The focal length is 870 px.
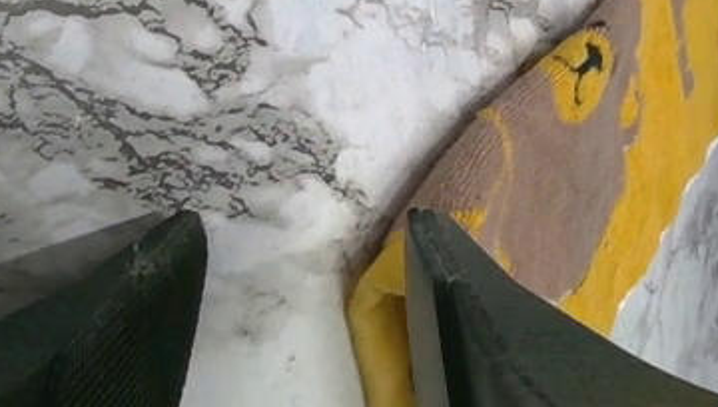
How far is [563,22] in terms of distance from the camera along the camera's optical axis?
30.5cm

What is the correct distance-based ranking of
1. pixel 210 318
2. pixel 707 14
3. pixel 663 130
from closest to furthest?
pixel 210 318 → pixel 663 130 → pixel 707 14

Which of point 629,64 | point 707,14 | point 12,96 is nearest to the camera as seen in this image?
point 12,96

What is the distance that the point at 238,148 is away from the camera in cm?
16.2

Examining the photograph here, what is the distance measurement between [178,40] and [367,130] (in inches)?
2.54

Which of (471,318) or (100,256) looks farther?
(100,256)

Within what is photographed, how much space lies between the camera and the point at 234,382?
0.552 ft

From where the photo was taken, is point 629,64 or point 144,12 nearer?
point 144,12

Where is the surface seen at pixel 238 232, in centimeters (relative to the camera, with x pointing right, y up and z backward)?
(-2.3, -0.5, -16.4)

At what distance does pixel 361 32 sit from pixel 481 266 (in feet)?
0.310

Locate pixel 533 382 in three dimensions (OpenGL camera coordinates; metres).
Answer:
(0.015, -0.015, -0.076)

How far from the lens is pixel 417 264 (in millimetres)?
130

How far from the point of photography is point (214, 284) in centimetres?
16.0

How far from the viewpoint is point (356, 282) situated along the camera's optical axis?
20.2 cm

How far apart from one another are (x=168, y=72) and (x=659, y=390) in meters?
0.097

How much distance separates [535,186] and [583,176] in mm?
39

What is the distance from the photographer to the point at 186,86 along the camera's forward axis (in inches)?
5.85

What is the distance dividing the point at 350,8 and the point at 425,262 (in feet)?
0.282

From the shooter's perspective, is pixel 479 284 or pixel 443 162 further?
pixel 443 162

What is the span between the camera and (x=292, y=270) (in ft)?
0.593

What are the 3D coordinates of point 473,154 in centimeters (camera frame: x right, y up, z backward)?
(3.0, 1.3, -22.8)

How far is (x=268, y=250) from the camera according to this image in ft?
0.567
